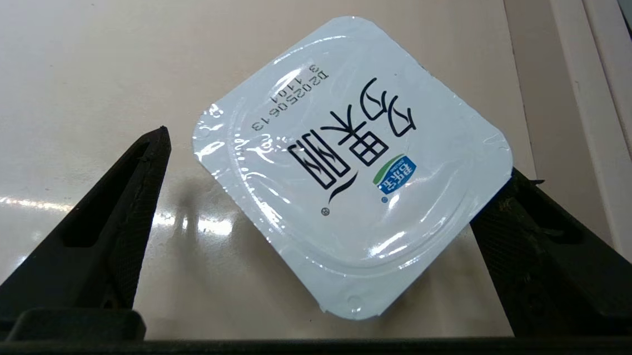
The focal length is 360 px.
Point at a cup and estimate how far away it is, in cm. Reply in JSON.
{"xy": [354, 166], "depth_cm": 8.9}
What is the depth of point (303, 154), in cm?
9.0
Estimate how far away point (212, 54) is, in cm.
17.9
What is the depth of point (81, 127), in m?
0.16
